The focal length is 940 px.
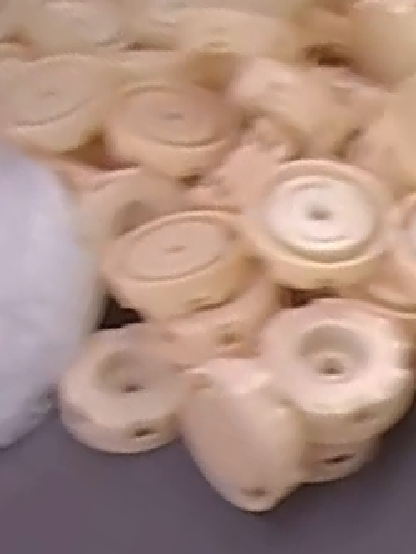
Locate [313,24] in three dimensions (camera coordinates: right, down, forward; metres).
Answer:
(0.061, -0.145, 0.547)

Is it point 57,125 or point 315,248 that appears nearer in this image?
point 315,248

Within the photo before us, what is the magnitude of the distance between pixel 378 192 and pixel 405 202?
13 millimetres

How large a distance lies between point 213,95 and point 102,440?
0.197 metres

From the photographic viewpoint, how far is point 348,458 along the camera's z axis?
426 millimetres

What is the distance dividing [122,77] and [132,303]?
162 millimetres

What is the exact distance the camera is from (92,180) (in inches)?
19.93

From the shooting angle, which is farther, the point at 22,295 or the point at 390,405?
the point at 22,295

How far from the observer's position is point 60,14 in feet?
1.995

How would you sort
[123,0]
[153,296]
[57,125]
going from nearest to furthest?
[153,296], [57,125], [123,0]

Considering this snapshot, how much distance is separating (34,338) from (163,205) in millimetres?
100

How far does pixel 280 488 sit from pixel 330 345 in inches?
2.71

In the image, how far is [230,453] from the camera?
405 millimetres

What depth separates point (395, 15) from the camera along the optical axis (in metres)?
0.527

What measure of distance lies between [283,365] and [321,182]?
93 millimetres

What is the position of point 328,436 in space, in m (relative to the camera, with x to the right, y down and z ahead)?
(0.051, 0.068, 0.392)

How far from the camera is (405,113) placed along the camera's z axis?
0.468 m

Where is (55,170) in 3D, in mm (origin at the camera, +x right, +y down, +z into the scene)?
(-80, -56, 501)

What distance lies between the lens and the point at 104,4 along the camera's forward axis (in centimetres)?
61.8

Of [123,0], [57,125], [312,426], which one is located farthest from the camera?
[123,0]

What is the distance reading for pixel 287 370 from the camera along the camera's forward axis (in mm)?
411

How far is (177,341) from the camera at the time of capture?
1.419 ft

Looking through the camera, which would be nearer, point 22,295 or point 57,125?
point 22,295
